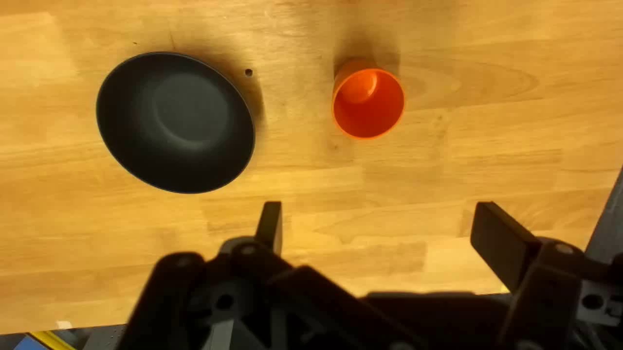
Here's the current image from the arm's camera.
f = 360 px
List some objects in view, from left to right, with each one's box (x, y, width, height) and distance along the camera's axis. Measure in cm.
1. black bowl: [96, 52, 159, 141], 45.9 cm
2. orange cup: [332, 59, 72, 80], 44.6 cm

